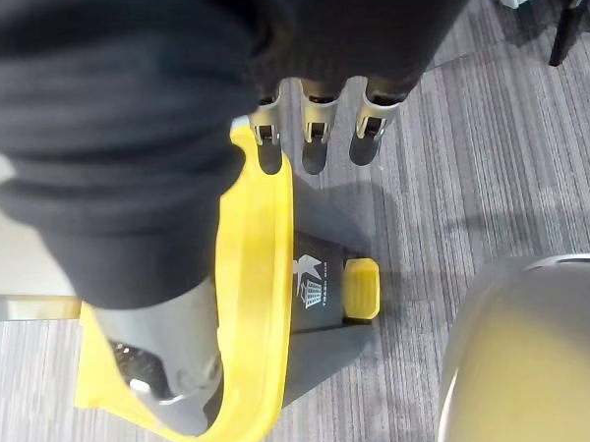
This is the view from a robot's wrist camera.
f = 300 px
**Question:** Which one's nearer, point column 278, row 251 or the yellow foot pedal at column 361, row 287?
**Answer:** point column 278, row 251

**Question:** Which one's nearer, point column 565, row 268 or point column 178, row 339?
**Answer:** point column 178, row 339

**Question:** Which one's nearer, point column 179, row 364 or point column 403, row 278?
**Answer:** point column 179, row 364

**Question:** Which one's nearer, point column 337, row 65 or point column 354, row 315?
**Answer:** point column 337, row 65

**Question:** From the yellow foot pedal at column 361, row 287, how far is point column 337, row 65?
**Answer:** ~22.6 inches

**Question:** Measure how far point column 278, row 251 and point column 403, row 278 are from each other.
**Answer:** ~16.4 inches

